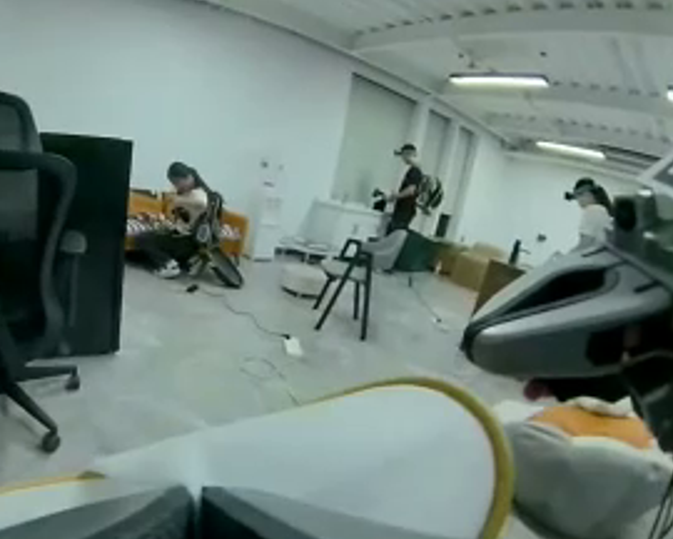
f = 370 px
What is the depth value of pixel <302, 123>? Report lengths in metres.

4.76

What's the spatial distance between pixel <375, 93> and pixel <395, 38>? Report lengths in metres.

1.26

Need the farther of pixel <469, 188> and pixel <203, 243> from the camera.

pixel <469, 188>

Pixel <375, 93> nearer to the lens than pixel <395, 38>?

nope

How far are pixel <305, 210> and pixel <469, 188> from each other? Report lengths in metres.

3.59

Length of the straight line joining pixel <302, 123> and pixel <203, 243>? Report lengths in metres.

2.44

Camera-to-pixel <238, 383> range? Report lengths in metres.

1.78

